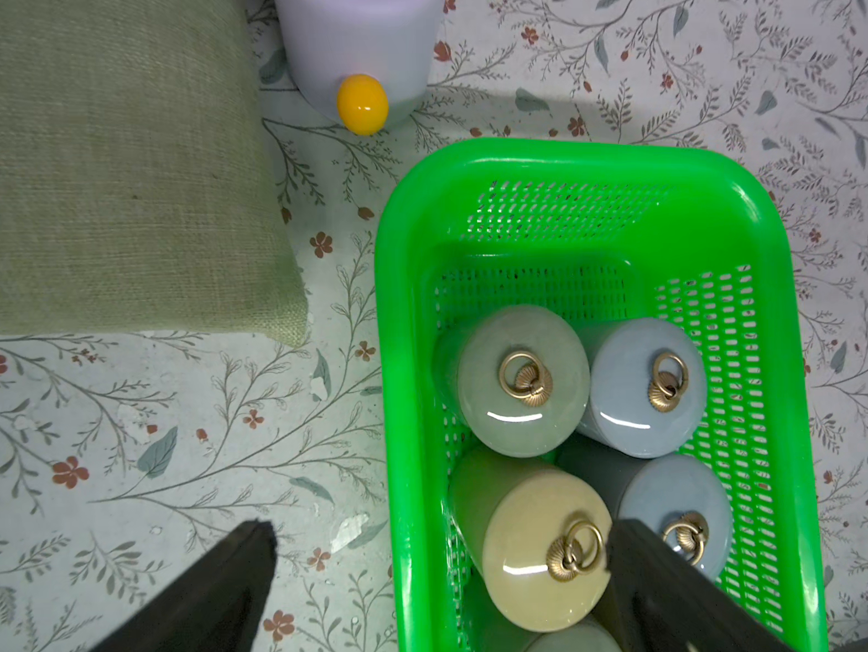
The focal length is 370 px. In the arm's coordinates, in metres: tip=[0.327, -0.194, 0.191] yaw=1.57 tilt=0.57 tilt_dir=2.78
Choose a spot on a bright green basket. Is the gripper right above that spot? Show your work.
Bright green basket: at (592, 231)
Where the gripper would land: (415, 450)
Error right in the picture ≈ 0.143 m
Error up in the picture ≈ 0.130 m
Picture right, in the arm's axes = (cos(yaw), sin(yaw)) = (cos(1.57), sin(1.57)) = (0.001, 1.000)
Picture up, in the arm's axes = (-sin(yaw), cos(yaw)) = (-1.000, 0.001)
Move = error right × picture right + error up × picture up = 0.143 × (0.001, 1.000) + 0.130 × (-1.000, 0.001) = (-0.130, 0.143) m
Goal = tip + move = (0.327, -0.194) + (-0.130, 0.143) = (0.197, -0.051) m
Distance to move = √((-0.130)² + 0.143²) = 0.193 m
Lined up (within 0.02 m)? 0.193 ≥ 0.02, so no
